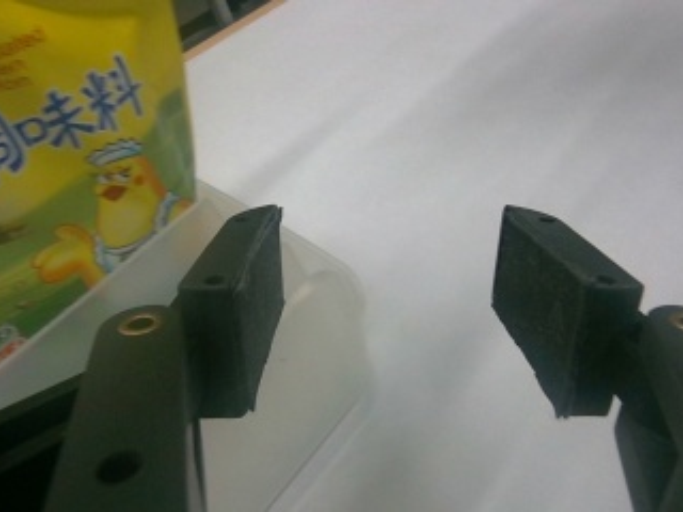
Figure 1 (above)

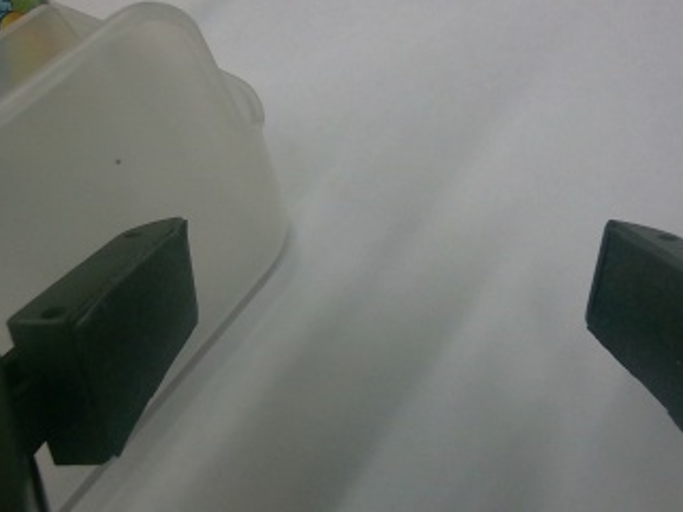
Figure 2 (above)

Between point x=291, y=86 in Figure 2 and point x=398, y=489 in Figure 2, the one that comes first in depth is point x=398, y=489 in Figure 2.
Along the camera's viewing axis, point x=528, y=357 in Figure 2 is 12.0 cm out.
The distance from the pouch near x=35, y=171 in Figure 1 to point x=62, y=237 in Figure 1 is 2.5 cm.
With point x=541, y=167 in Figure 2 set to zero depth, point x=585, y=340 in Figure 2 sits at -3.4 cm.
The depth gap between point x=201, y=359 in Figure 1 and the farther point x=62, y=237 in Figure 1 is 8.2 cm.
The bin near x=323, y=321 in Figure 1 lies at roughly 21.3 cm from the camera.
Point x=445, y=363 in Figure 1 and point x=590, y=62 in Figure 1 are 24.3 cm apart.
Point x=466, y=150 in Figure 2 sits 16.3 cm from the camera.
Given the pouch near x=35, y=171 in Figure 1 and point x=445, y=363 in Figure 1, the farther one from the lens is point x=445, y=363 in Figure 1.
